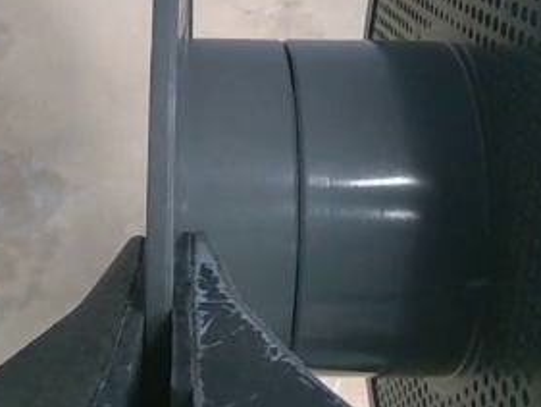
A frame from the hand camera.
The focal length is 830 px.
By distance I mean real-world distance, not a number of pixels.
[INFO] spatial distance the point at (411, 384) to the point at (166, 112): 10.4 cm
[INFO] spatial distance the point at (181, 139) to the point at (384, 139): 3.8 cm
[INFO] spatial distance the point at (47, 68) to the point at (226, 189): 30.9 cm
